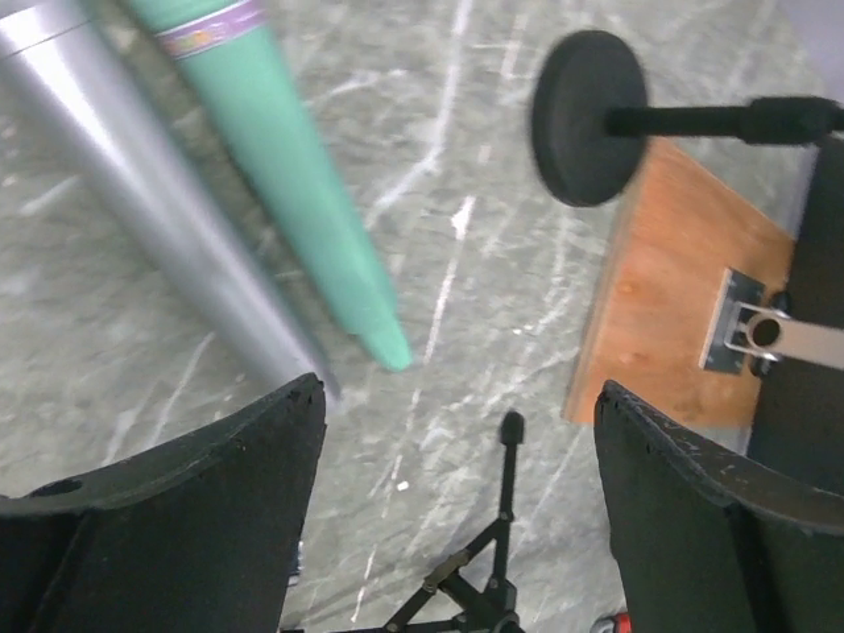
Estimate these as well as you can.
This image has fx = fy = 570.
the green toy microphone at (214, 33) sideways distance from gripper:
0.08 meters left.
gripper approach offset of the green toy microphone at (214, 33):
0.11 meters.
